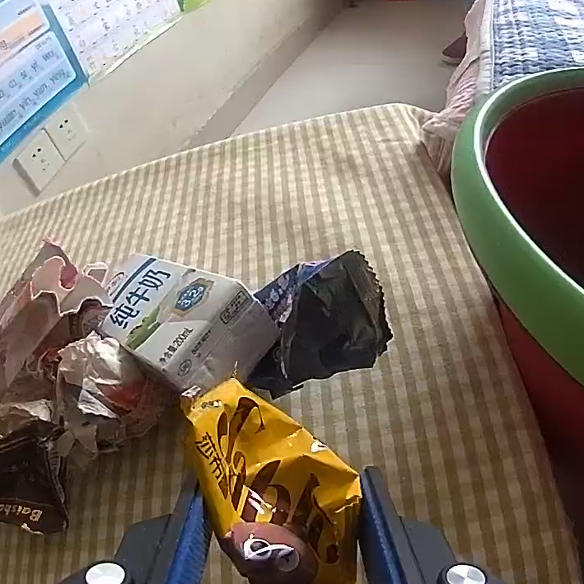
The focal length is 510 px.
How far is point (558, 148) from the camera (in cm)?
25.0
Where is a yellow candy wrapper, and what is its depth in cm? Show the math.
Location: (282, 500)
Edges: (214, 530), (356, 473)
Apparent size = sqrt((356 - 214)**2 + (530 - 473)**2) = 153 px
Physical size ~ 3.6 cm
Distance from the camera = focal length * physical size / apparent size = 510 * 3.6 / 153 = 12.0 cm
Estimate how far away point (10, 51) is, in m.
0.680
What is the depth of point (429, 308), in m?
0.263
